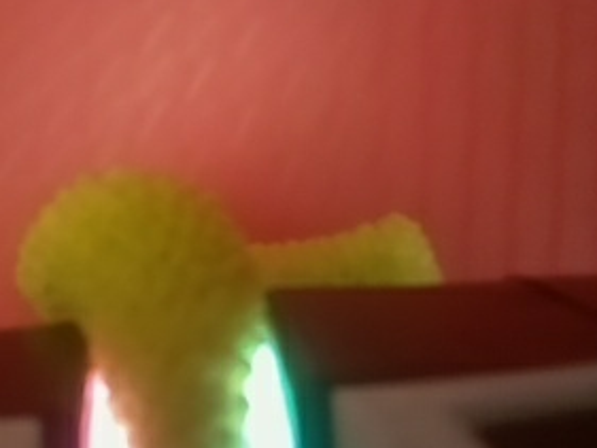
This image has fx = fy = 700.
### Compute the depth of the surface at x=302, y=22 in camera coordinates. [centimeters] Digits only.
12.3

### What's the distance from my viewpoint to the surface at x=532, y=198, in centimeters? Digits only.
13.1

### How far is it from the surface at x=389, y=207 over to the surface at x=532, y=198, in centimeters? Digits only.
2.6

### Compute the norm of the vector from the surface at x=525, y=219 to the surface at x=587, y=245. [centimeters] Digits only.
1.2

